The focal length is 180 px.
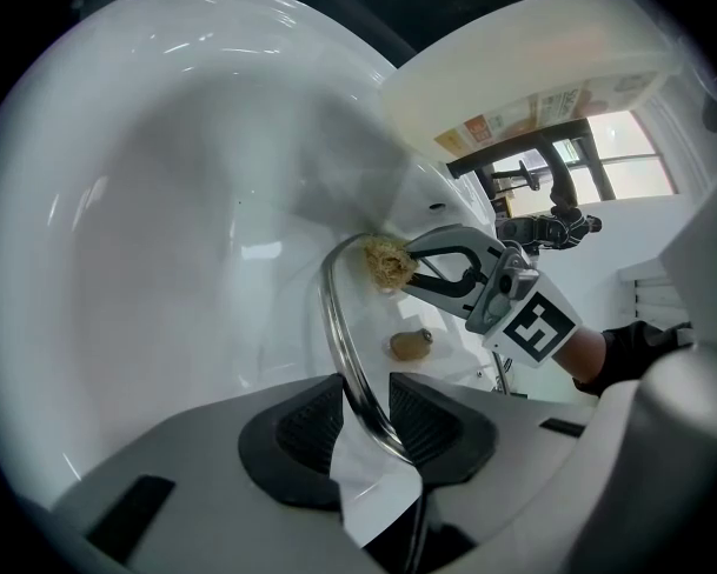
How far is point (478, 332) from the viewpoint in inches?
7.27

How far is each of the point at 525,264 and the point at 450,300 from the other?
0.301 ft

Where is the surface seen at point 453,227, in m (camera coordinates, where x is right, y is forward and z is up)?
(0.100, 0.167, 0.063)

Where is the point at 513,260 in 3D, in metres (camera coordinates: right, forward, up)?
(0.156, 0.142, 0.027)

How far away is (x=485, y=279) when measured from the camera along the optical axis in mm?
168

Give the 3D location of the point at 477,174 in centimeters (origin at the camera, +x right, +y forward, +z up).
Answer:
(68.4, 80.3, 65.5)

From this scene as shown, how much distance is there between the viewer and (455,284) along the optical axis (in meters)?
0.197

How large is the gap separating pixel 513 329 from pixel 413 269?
0.127 metres

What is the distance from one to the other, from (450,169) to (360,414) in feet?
0.853

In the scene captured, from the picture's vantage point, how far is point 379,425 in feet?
0.280

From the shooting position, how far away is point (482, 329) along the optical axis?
0.182 metres

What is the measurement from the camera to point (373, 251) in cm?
18.2

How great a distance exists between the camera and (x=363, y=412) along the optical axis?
89 mm

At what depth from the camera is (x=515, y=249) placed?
0.463 ft

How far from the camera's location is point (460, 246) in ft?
0.547

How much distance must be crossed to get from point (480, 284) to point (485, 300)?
0.020 metres
